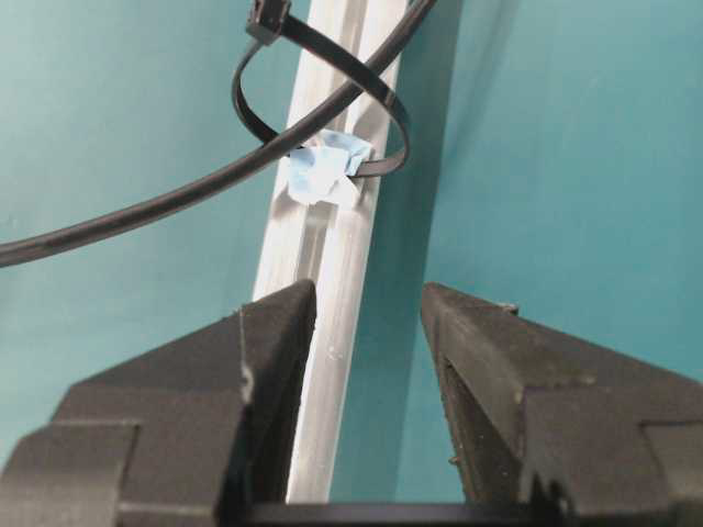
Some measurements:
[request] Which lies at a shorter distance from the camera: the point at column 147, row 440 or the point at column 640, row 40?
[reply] The point at column 147, row 440
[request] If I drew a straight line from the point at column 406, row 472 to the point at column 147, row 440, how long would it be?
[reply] ~15.0 centimeters
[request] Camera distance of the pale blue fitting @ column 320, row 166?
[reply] ~19.6 centimeters
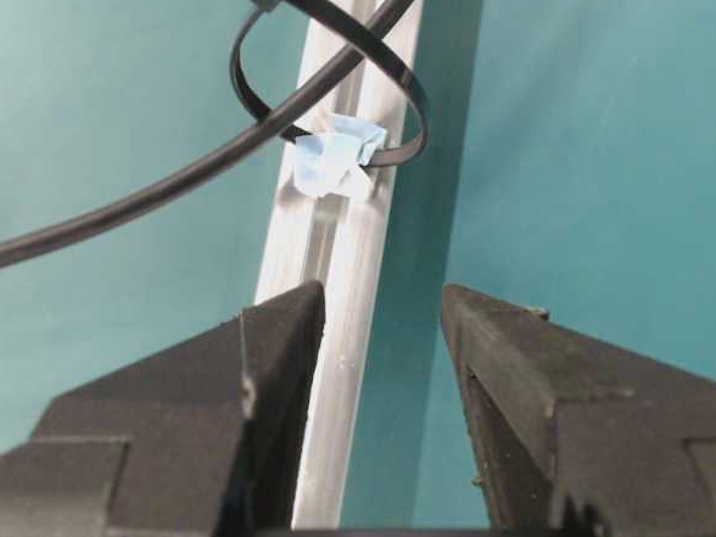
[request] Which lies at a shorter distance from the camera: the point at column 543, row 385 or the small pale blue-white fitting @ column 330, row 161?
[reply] The point at column 543, row 385
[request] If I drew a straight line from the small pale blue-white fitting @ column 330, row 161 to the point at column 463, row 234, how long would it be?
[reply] ~5.1 centimeters
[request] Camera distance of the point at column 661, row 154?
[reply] ~24.0 centimeters
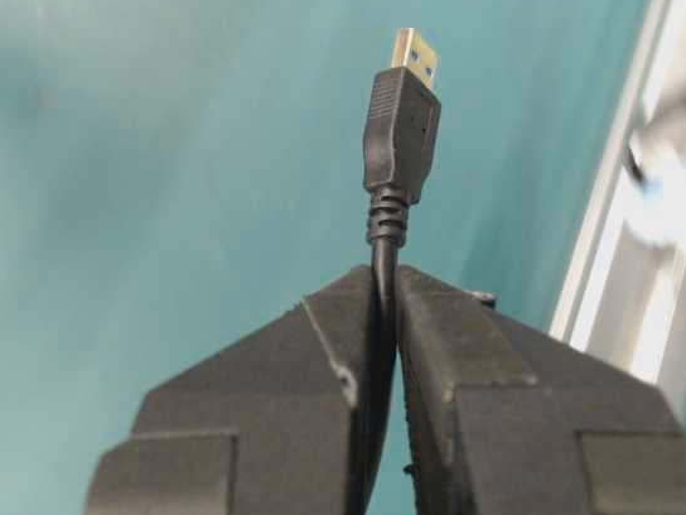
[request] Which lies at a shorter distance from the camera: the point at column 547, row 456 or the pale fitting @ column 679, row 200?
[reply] The point at column 547, row 456
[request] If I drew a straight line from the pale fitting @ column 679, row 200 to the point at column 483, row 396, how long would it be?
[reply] ~13.4 centimeters
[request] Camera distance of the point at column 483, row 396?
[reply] ~7.8 centimeters
